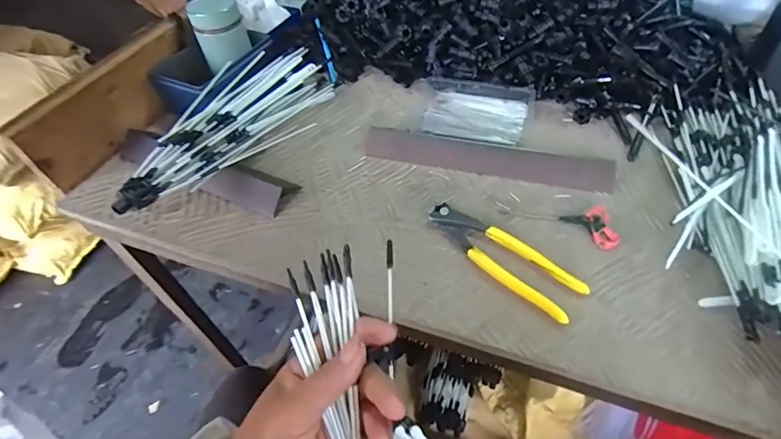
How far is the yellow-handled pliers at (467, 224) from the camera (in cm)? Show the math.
Edge pixels: (445, 202), (581, 294)
Actual span across the view ≈ 15.6 cm
Span in pixels = √((581 - 445)² + (294 - 202)²) = 164 px
Focal length ≈ 450 px
Distance = focal length · actual span / span in pixels = 450 · 15.6 / 164 = 42.8 cm
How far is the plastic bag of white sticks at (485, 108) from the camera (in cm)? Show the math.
Edge pixels: (424, 112), (523, 127)
Actual span across the view ≈ 12.9 cm
Span in pixels = √((523 - 424)² + (127 - 112)²) = 100 px
Distance = focal length · actual span / span in pixels = 450 · 12.9 / 100 = 58.0 cm
